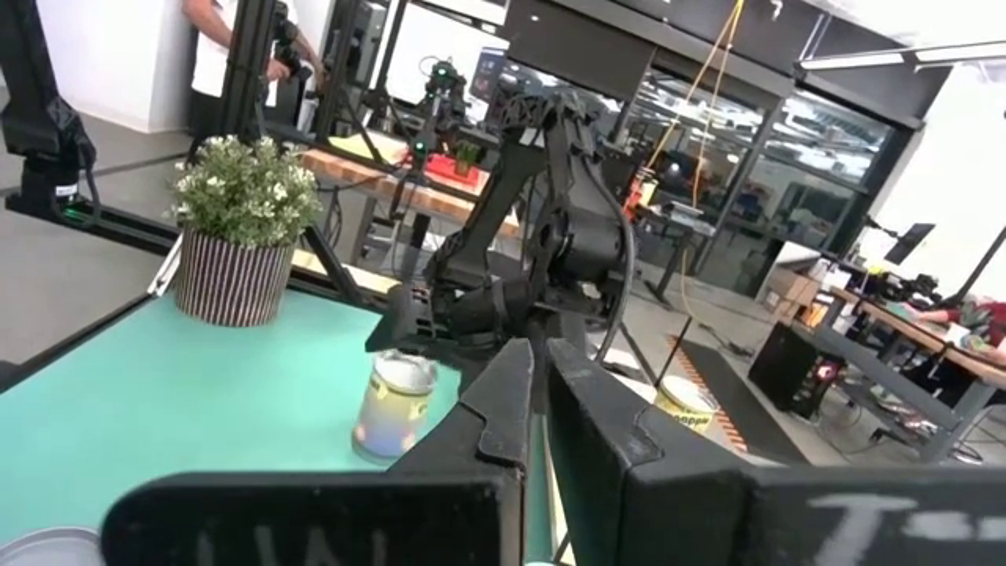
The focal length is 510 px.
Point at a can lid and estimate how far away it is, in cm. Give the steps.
Position in the image: (679, 387)
Edge pixels: (663, 377), (711, 411)
Apparent size = sqrt((711 - 663)^2 + (411 - 377)^2) = 59 px
True size: about 6.6 cm
Distance = focal length * true size / apparent size = 510 * 6.6 / 59 = 57.1 cm
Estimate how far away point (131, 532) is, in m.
0.035
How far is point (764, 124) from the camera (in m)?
4.378
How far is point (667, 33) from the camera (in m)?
4.149
